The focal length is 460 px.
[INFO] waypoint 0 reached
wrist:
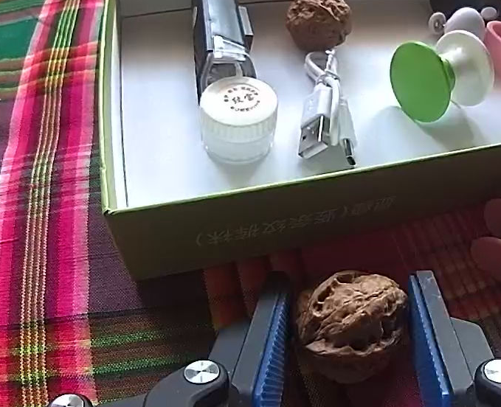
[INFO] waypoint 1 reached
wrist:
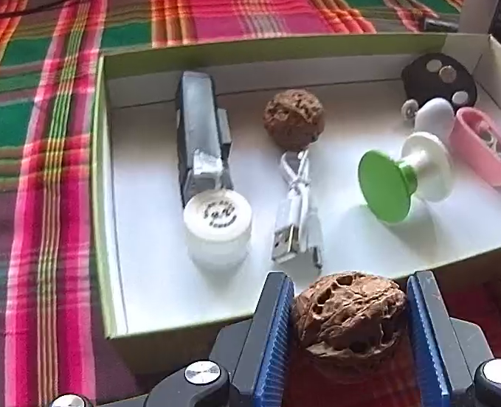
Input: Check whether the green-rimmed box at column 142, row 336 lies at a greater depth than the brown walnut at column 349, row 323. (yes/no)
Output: yes
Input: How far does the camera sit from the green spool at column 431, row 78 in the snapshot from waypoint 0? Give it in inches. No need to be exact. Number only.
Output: 6
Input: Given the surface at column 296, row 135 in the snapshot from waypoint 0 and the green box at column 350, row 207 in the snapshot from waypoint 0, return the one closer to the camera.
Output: green box at column 350, row 207 in the snapshot from waypoint 0
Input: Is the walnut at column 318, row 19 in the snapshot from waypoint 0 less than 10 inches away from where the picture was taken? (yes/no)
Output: yes
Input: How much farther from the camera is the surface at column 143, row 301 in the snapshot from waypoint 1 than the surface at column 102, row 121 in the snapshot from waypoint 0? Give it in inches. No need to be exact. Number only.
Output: 2
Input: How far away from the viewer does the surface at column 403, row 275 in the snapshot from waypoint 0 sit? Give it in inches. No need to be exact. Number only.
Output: 5
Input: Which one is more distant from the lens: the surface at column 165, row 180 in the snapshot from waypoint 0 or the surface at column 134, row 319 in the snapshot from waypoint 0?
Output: surface at column 165, row 180 in the snapshot from waypoint 0
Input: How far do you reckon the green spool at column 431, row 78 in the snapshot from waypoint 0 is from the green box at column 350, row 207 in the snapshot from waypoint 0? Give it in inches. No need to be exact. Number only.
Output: 3
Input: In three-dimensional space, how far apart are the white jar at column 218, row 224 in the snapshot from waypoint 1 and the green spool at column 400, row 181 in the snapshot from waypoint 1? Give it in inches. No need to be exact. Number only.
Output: 3
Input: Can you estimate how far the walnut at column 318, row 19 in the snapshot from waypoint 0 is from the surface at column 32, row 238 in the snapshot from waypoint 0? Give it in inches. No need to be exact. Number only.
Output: 6
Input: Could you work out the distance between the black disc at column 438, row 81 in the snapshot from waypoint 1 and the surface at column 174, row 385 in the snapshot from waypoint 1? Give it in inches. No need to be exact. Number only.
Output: 9
